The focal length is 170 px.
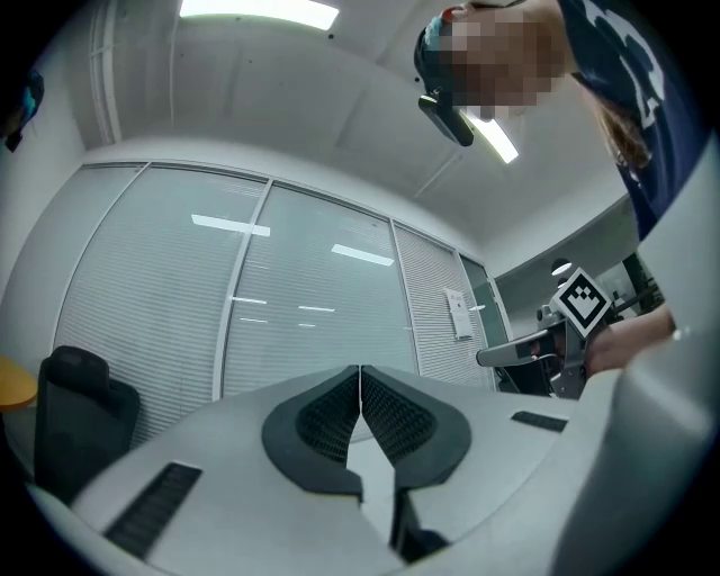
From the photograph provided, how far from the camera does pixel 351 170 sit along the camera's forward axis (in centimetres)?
169.5

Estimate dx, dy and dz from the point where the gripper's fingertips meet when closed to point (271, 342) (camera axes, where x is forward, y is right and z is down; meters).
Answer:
(0.595, -0.414, 0.203)

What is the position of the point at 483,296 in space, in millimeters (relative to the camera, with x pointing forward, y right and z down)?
(1996, 1650, 131)

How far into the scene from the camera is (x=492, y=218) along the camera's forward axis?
2.549 m

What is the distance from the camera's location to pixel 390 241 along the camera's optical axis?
142.9 cm

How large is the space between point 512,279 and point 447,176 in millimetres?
2452

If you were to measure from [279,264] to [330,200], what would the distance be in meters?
0.739

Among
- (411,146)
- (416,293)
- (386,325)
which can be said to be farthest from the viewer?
(411,146)

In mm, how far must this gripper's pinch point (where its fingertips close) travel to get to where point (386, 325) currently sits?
960

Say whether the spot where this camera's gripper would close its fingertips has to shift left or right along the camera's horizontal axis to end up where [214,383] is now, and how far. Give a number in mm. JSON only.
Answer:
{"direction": "left", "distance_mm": 603}

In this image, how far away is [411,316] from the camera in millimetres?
1153

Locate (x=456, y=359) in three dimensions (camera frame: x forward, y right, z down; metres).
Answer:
(1.212, 0.776, 0.592)

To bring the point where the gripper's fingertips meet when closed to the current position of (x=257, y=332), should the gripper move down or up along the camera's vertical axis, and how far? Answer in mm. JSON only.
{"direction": "down", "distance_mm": 156}

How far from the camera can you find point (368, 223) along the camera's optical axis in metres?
1.391

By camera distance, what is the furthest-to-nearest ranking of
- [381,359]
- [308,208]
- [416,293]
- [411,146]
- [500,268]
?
[500,268]
[411,146]
[416,293]
[308,208]
[381,359]

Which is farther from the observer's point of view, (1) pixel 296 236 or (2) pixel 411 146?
(2) pixel 411 146

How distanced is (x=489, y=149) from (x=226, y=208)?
11.013 feet

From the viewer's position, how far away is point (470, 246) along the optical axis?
96.45 inches

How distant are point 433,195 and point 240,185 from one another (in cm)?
268.6

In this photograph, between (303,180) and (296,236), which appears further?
(303,180)

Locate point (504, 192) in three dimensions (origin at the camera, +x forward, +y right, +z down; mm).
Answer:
(2300, 2615, -1708)

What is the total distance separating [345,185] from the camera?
149.4 centimetres

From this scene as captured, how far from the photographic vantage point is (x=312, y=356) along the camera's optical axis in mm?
766

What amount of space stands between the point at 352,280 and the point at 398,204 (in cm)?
130.3

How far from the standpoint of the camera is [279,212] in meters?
1.013

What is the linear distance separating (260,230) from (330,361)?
2.764 feet

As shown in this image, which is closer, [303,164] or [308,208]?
[308,208]
